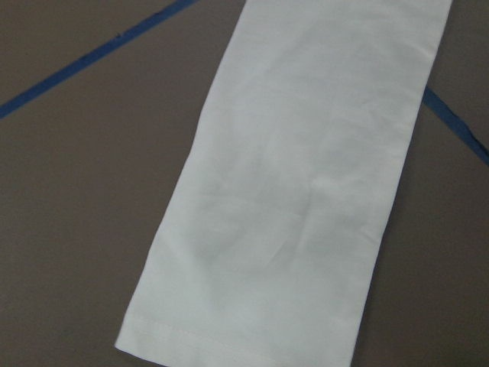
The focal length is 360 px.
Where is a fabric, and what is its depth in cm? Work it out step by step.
Pixel: (255, 279)
Edge pixels: (191, 150), (391, 206)
Apparent size = √((391 - 191)² + (206 - 150)²) = 208 px
Physical size ≈ 12.3 cm
Depth = focal length × physical size / apparent size = 360 × 12.3 / 208 = 21.3 cm
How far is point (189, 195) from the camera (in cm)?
21.3
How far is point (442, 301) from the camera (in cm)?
18.9
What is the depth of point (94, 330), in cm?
19.6
